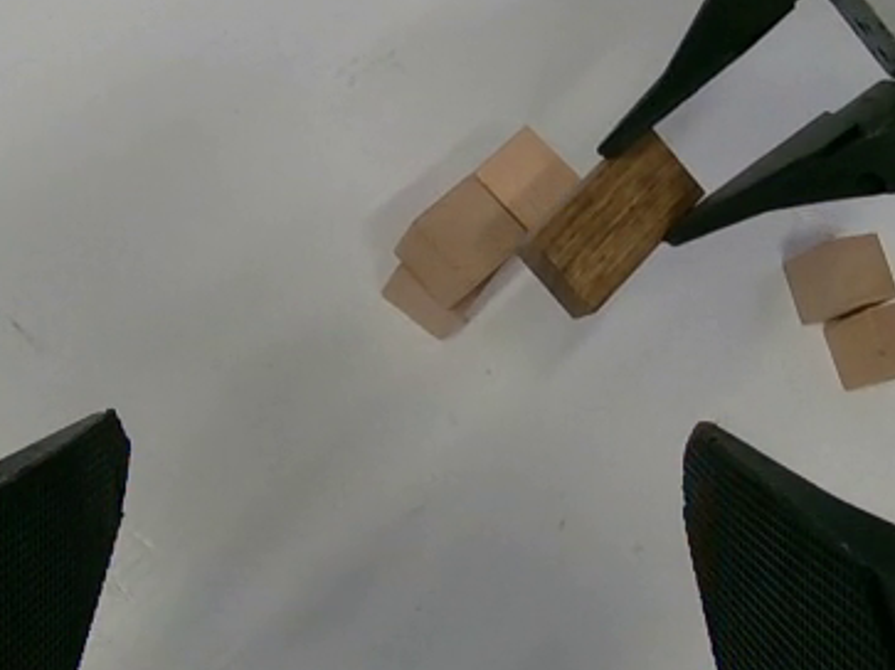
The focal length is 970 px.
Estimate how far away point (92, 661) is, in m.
0.315
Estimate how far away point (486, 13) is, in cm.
42.8
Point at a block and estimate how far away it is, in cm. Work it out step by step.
Pixel: (585, 252)
Endpoints: (577, 191), (647, 256)
Apparent span = √((647 - 577)² + (256 - 191)²) = 96 px
Physical span ≈ 3.0 cm
Depth = focal length · physical span / apparent span = 970 · 3.0 / 96 = 30.3 cm
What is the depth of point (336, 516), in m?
0.349
